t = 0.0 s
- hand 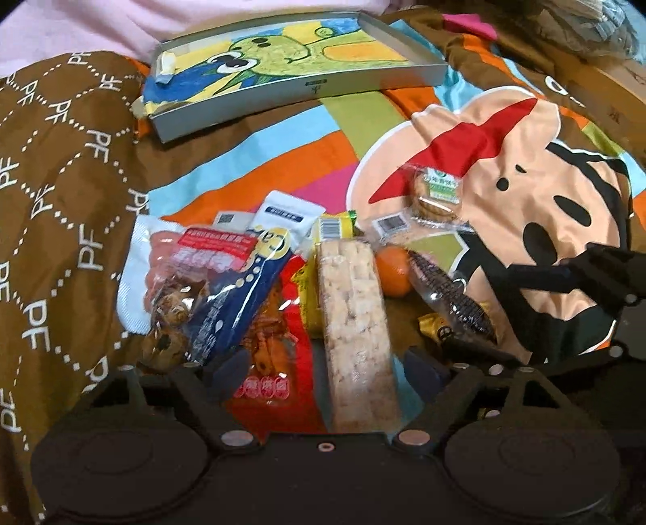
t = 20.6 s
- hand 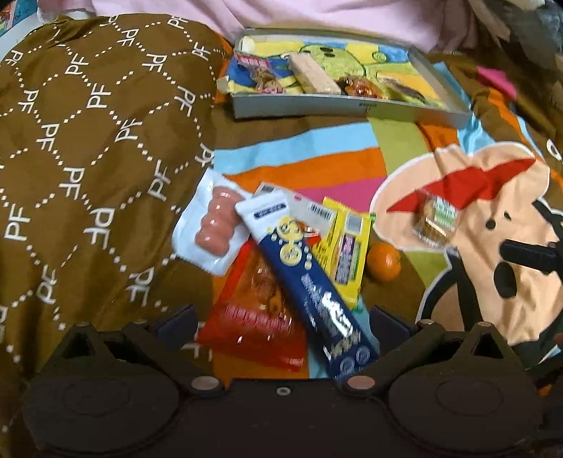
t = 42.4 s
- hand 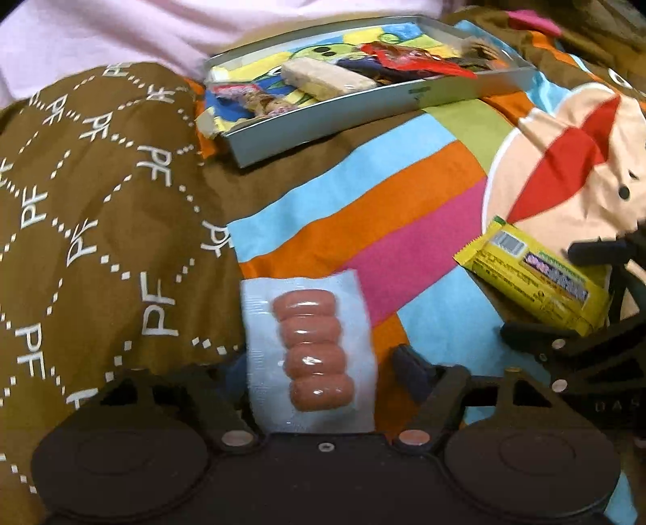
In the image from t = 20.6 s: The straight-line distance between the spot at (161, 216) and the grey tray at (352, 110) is 10.1 inches.
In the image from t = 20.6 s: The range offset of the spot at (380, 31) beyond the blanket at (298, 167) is 4.6 inches.
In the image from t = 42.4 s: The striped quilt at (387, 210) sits 7.8 inches from the camera.
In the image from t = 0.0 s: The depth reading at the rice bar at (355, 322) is 6.6 inches.
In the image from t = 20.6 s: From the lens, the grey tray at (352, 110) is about 12.2 inches away.
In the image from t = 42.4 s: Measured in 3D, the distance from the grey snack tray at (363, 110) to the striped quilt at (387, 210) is 3.8 inches.
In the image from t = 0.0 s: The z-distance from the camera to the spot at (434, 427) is 2.5 inches.
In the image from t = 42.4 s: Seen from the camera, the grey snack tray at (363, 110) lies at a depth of 8.8 inches.
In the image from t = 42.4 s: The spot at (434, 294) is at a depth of 6.7 inches.
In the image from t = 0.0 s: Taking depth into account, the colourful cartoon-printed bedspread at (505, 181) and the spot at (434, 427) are 10.6 inches apart.
